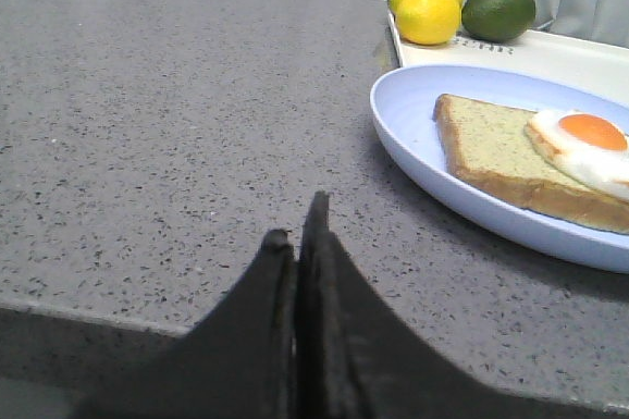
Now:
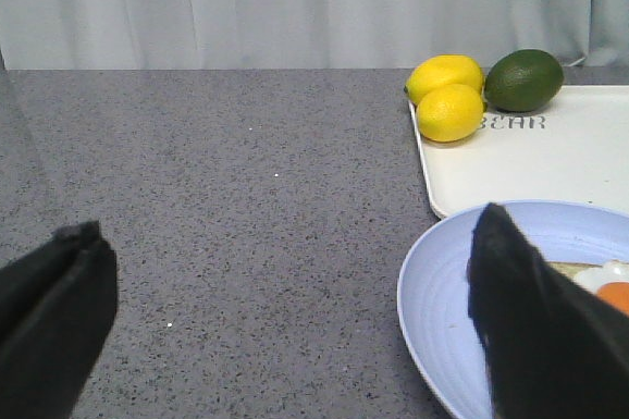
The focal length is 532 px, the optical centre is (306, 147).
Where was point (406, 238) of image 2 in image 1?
hidden
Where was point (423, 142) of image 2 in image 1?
[400, 37]
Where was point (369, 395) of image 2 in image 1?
[330, 170]
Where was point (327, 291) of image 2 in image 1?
[294, 107]
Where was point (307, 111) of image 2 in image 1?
[286, 5]
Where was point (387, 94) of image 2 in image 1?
[366, 11]
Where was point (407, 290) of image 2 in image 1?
[379, 100]
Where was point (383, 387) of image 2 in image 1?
[344, 168]
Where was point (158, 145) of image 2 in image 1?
out of view
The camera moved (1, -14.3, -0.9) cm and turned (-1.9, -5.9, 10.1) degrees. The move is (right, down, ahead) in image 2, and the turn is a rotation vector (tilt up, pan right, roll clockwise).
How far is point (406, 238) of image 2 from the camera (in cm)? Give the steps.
In image 1: hidden, so can't triangulate
Estimated depth ≈ 42.5 cm
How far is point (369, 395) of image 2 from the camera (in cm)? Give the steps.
In image 1: (330, 170)
Lens distortion: small
Corrected for the turn = (330, 170) rotated by (1.9, 5.9, -10.1) degrees = (387, 143)
Parallax in y = 143 − 395 = -252 px
Pixels from centre = 143 − 147 = -4 px
Depth = (focal length × move down − pixels from centre × move ahead) ÷ parallax = (532 × (-14.3) − (-4) × (-0.9)) ÷ (-252) = (-7607.6 − 3.6) ÷ (-252) = -7611.2 ÷ (-252) = 30.2 cm
